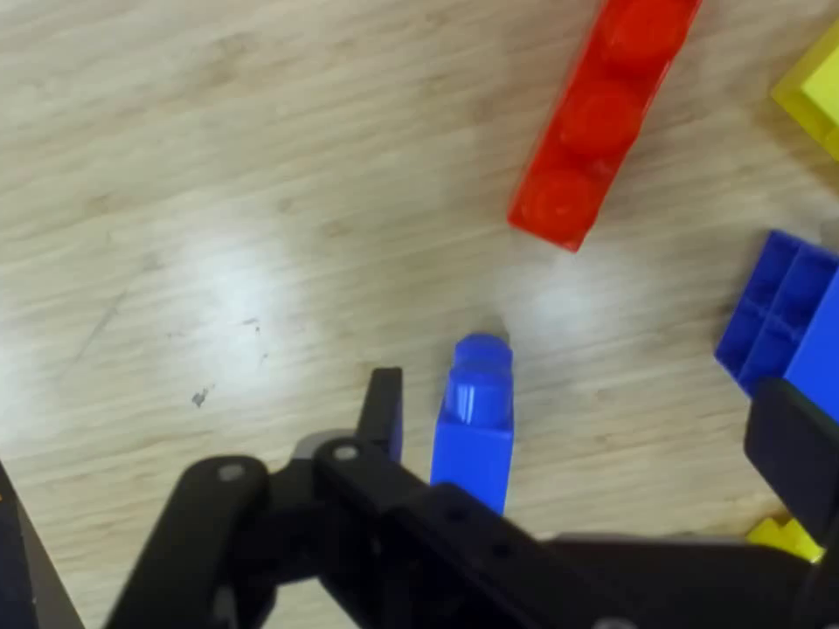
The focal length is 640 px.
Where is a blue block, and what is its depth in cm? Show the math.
Position in the image: (474, 458)
Edge pixels: (438, 417), (513, 426)
Apparent size = sqrt((513 - 438)^2 + (426 - 417)^2) = 76 px
True size ≈ 2.9 cm
Depth = focal length * true size / apparent size = 640 * 2.9 / 76 = 24.4 cm
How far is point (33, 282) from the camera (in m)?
0.32
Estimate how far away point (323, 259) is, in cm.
30.0
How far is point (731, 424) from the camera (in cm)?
31.1
